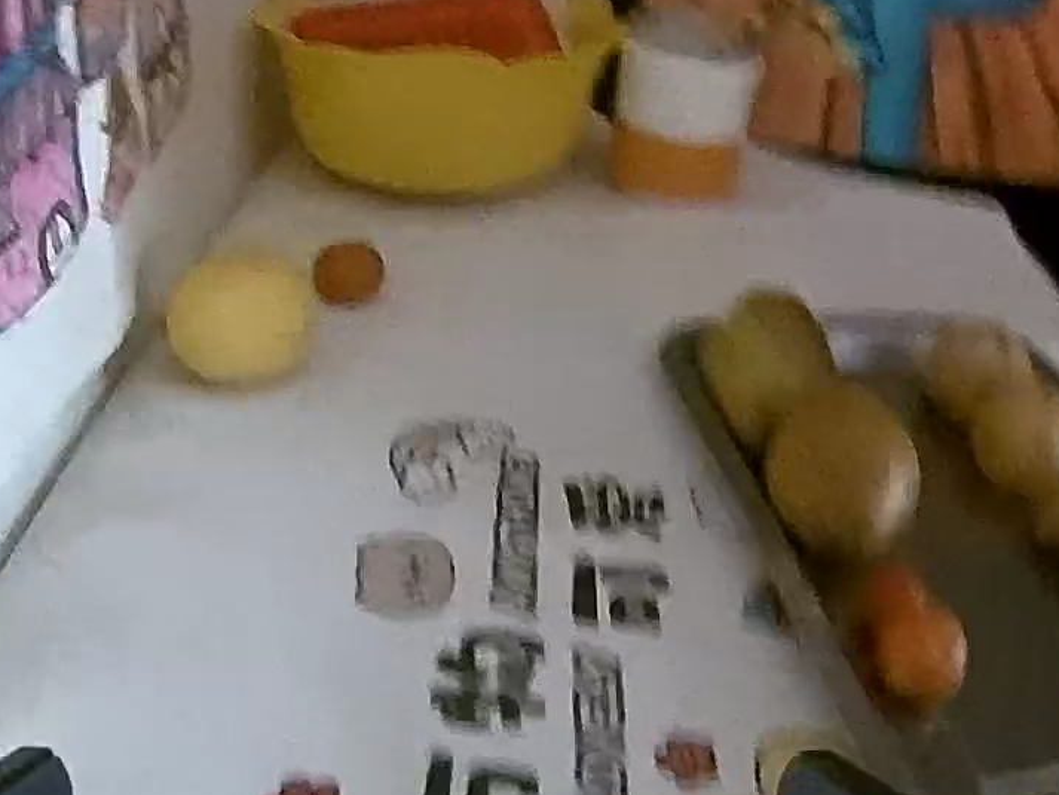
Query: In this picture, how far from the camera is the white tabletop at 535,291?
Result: It's roughly 21.0 inches from the lens.
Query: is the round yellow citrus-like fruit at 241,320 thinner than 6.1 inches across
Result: Yes
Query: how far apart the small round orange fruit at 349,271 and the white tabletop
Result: Looks like 3.7 inches.
